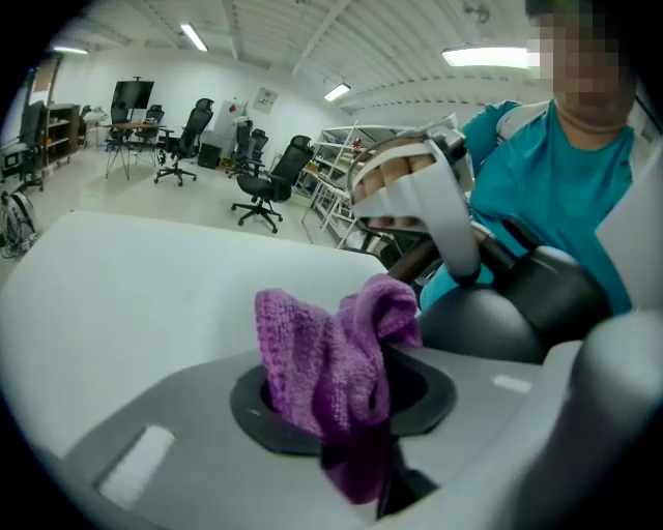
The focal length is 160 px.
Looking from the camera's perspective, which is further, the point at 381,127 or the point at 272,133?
the point at 272,133

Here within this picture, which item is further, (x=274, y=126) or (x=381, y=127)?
(x=274, y=126)

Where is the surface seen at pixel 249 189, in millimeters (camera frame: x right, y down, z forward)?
(-887, -760, 1436)

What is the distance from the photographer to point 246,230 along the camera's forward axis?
167.7 cm

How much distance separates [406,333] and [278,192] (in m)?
1.837

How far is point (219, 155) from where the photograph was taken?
8.170 ft

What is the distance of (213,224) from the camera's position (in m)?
1.484

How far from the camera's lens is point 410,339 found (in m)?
0.094

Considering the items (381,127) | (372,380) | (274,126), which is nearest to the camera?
(372,380)

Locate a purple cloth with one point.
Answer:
[338,366]

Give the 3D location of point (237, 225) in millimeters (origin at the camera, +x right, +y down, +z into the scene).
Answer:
(-1152, -447, 1678)

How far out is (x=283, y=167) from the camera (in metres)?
1.673

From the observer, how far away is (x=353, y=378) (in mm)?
75

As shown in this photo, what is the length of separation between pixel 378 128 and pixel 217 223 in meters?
2.707

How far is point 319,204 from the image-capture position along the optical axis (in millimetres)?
3132

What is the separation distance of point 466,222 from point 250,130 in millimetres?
3710

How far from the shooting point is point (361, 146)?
2370mm

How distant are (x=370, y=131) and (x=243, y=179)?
91.88 inches
